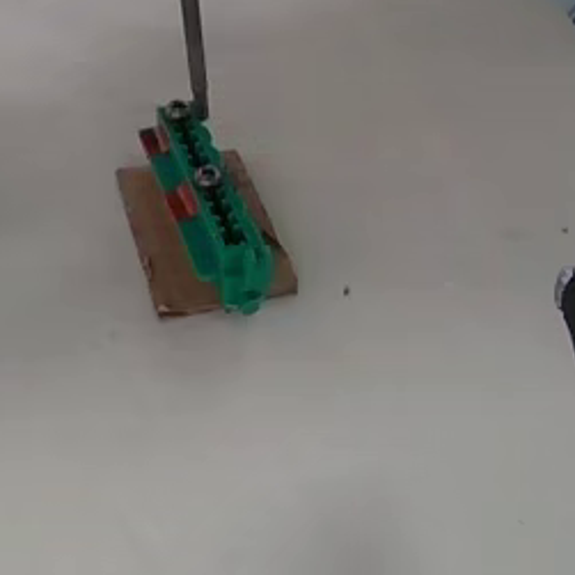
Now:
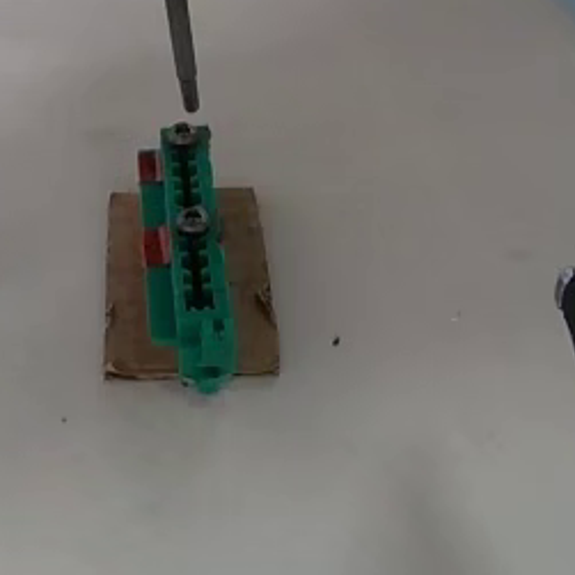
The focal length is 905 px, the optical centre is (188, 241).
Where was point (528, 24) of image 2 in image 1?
[544, 39]
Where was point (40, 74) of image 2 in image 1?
[109, 53]
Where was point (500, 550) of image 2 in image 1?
[465, 463]
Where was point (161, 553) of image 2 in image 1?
[185, 442]
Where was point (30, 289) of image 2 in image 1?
[91, 230]
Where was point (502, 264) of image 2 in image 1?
[495, 239]
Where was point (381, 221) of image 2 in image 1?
[394, 196]
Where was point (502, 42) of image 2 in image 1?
[519, 53]
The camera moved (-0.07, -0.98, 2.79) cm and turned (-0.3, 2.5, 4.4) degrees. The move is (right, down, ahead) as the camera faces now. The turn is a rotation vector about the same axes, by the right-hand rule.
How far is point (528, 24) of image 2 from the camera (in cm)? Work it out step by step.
In image 1: (544, 39)
Lens distortion: small
Without the rotation = (544, 39) rotated by (0.3, -2.5, -4.4) degrees = (483, 12)
Disparity in x = 483 - 528 = -45 px
Pixels from centre = 483 - 188 = 295 px
Depth = (focal length × move right - pixels from centre × move ahead) / disparity = (905 × (-0.07) - 295 × 2.79) / (-45) = (-63.35 - 823.05) / (-45) = -886.4 / (-45) = 19.7 cm
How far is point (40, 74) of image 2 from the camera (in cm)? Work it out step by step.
In image 1: (109, 53)
Lens distortion: small
Without the rotation = (109, 53) rotated by (0.3, -2.5, -4.4) degrees = (54, 55)
Disparity in y = 55 - 74 = -19 px
Pixels from centre = 55 - 241 = -186 px
Depth = (focal length × move down - pixels from centre × move ahead) / disparity = (905 × (-0.98) - (-186) × 2.79) / (-19) = (-886.9 - (-518.94)) / (-19) = -367.96 / (-19) = 19.4 cm
